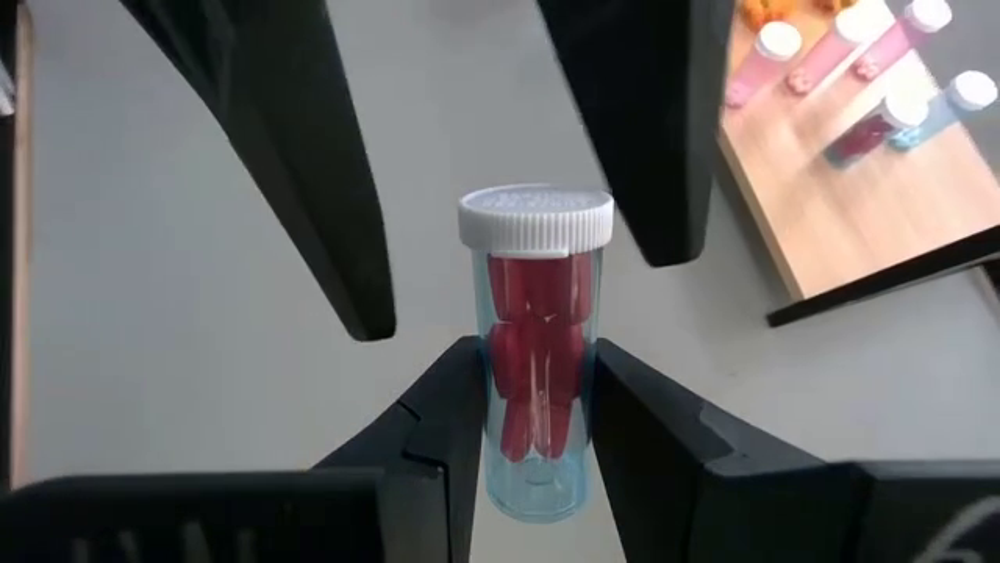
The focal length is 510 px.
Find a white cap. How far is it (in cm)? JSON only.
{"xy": [539, 221], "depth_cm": 7.8}
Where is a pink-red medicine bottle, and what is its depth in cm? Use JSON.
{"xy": [908, 30], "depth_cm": 36.0}
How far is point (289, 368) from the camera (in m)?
0.347
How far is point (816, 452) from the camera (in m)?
0.359
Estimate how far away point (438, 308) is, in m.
0.368
